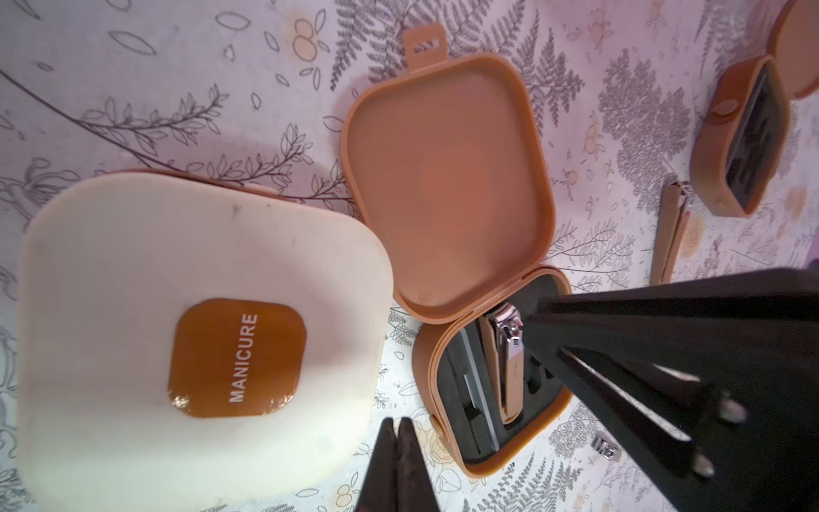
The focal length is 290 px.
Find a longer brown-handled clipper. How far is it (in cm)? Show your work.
Location: (501, 326)
Opposite edges: (487, 365), (523, 360)
Apparent size = √((523 − 487)² + (365 − 360)²) = 36 px
Actual size ≈ 2.1 cm
Distance = focal length × actual size ÷ apparent size = 290 × 2.1 ÷ 36 = 16.9 cm
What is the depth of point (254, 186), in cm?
10.4
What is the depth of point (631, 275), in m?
0.235
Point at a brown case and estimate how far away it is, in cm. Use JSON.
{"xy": [442, 155], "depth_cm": 14.2}
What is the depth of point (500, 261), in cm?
16.9
